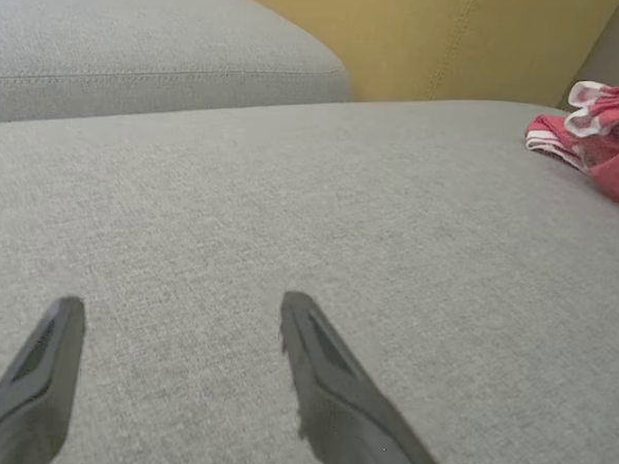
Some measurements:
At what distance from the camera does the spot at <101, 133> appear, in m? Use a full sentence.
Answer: In this image, the depth of the spot at <101, 133> is roughly 0.279 m.
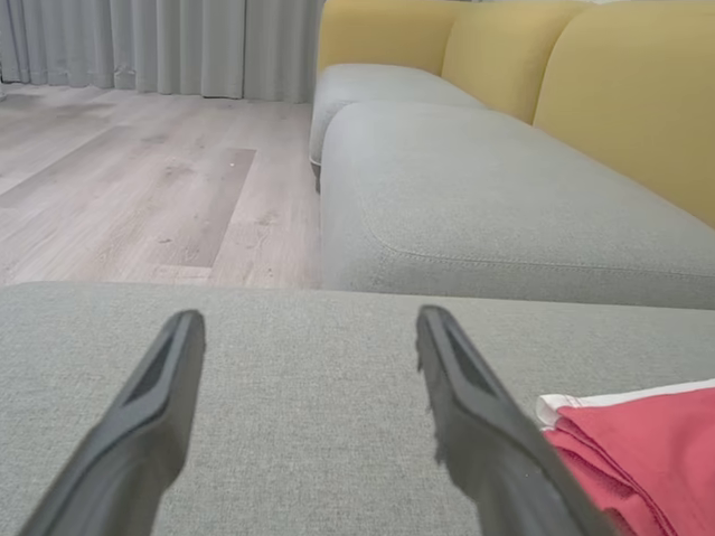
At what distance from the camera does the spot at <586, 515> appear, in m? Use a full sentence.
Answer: In this image, the depth of the spot at <586, 515> is roughly 0.065 m.
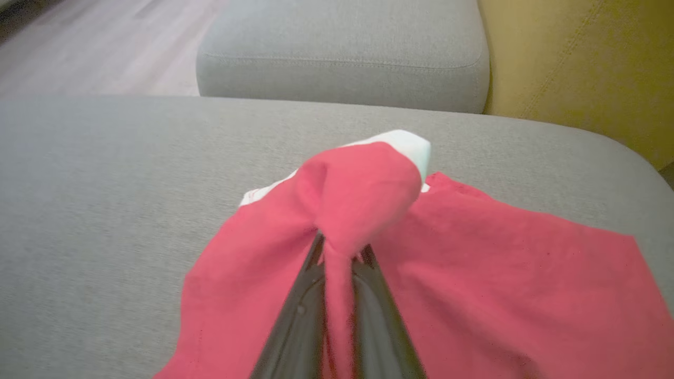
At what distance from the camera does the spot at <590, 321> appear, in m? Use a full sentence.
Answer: In this image, the depth of the spot at <590, 321> is roughly 0.159 m.
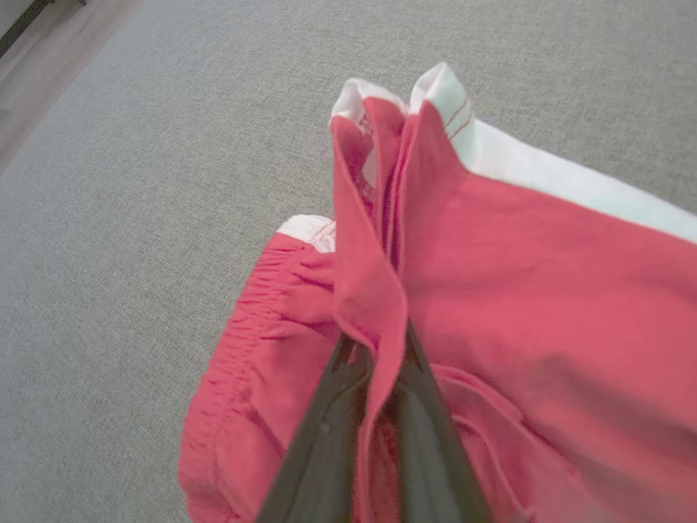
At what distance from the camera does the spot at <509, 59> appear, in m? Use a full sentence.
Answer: In this image, the depth of the spot at <509, 59> is roughly 0.188 m.
